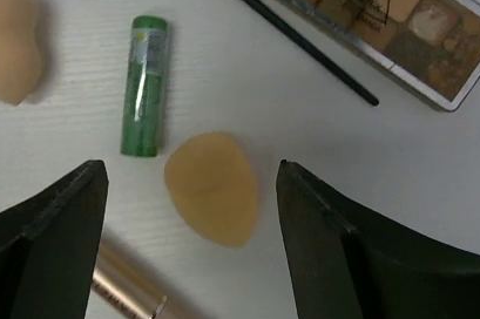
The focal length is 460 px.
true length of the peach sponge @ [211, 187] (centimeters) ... 6
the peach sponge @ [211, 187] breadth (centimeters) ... 4
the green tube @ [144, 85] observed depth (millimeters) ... 218
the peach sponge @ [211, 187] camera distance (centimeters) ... 20
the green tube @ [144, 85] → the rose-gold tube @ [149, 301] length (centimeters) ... 11
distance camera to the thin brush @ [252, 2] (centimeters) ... 23
